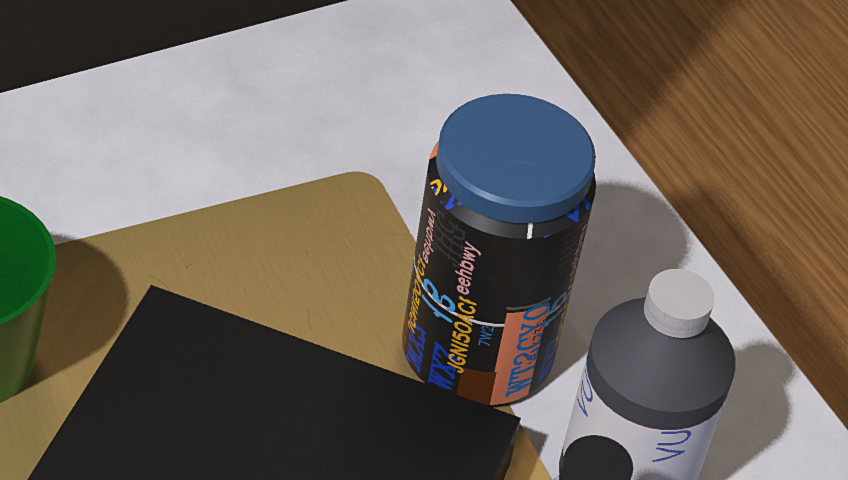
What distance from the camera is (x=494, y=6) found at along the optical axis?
123.2cm

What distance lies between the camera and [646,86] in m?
2.240

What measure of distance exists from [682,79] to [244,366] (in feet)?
4.458

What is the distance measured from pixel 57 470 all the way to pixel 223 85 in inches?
12.37

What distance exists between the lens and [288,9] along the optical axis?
4.409 feet

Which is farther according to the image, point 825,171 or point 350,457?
point 825,171

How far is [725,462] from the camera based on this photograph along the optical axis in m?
1.016

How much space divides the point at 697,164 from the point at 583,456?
134.5cm

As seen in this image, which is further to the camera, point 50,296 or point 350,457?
point 50,296

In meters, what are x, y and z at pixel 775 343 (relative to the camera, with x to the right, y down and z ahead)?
(0.189, 0.056, 1.073)

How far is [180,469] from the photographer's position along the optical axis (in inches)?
36.54

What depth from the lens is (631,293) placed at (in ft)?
3.562

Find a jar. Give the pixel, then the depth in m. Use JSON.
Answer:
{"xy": [498, 246], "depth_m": 0.927}

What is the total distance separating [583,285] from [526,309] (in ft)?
0.423

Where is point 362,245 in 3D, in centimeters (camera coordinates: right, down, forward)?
(-3.4, 0.3, 108.8)

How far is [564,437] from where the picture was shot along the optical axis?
1015mm

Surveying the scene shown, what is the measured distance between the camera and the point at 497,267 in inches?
36.91

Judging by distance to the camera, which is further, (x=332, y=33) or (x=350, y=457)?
(x=332, y=33)
